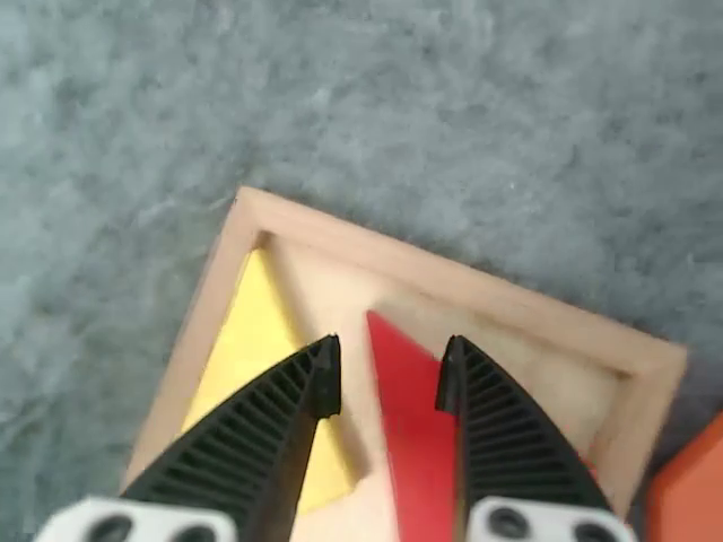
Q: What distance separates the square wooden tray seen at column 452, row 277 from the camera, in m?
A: about 0.131m
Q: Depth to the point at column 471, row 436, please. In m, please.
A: about 0.093m
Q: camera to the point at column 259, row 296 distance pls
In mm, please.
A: about 138mm
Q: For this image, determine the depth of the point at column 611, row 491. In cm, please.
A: about 12.6cm
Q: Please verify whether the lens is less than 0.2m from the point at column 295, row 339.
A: yes
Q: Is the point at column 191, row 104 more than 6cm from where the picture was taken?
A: yes
